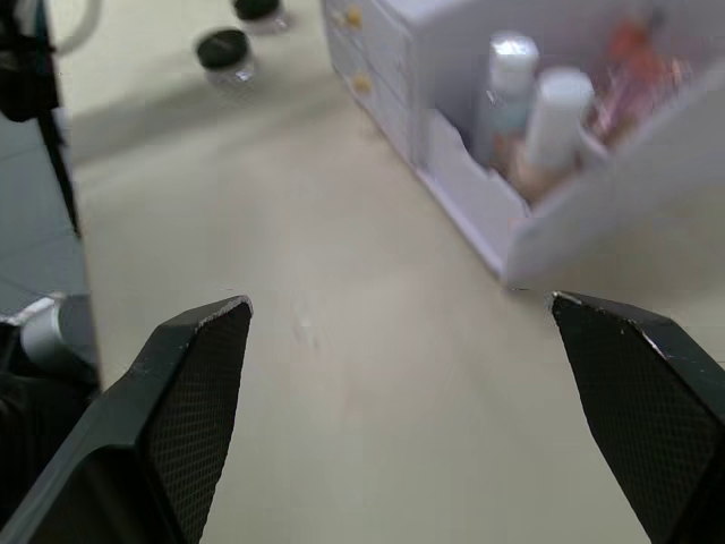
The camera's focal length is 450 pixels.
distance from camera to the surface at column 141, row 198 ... 36.1 centimetres
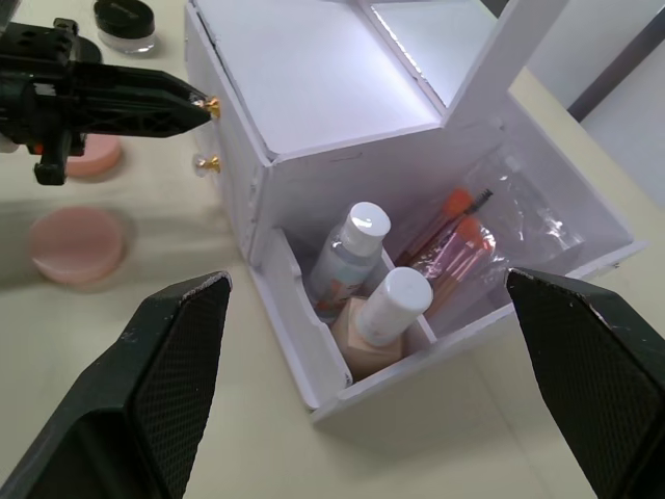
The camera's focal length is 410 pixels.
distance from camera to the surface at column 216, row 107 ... 25.2 centimetres
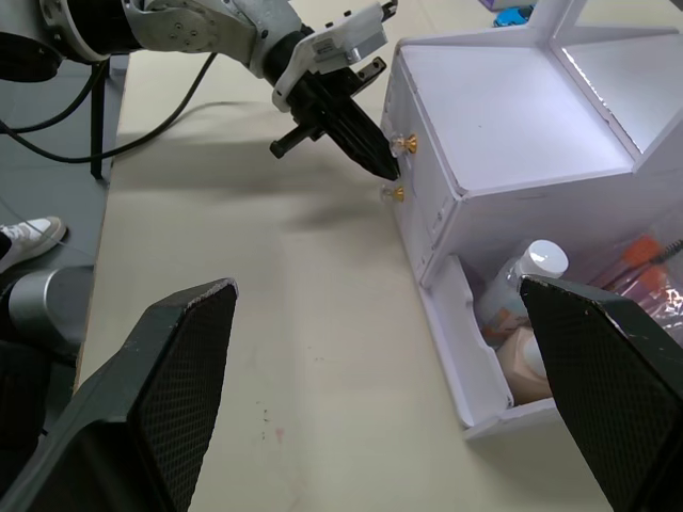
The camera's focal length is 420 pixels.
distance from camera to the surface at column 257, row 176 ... 39.1 centimetres
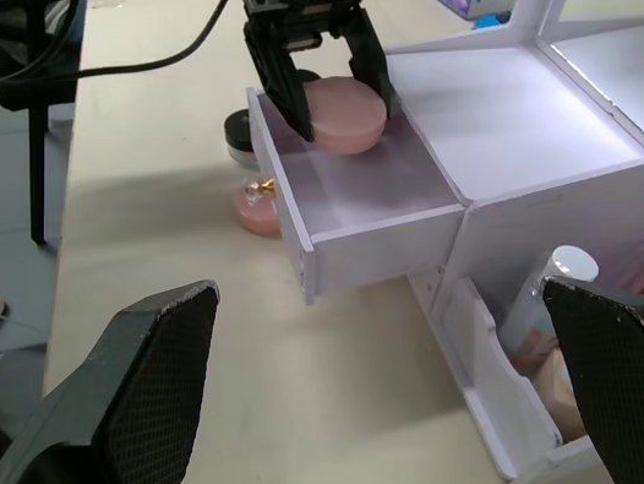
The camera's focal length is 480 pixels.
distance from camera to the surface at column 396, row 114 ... 32.9 centimetres
